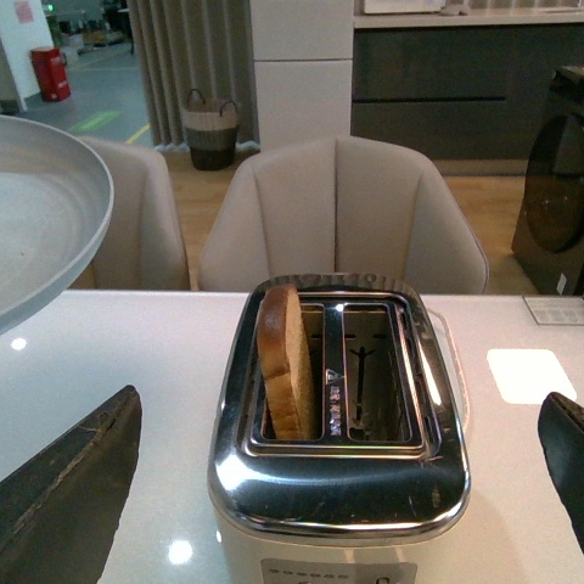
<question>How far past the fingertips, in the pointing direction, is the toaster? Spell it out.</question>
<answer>twelve centimetres</answer>
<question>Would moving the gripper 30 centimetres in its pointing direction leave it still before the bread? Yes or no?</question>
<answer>no</answer>
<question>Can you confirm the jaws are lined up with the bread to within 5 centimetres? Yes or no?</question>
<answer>no</answer>
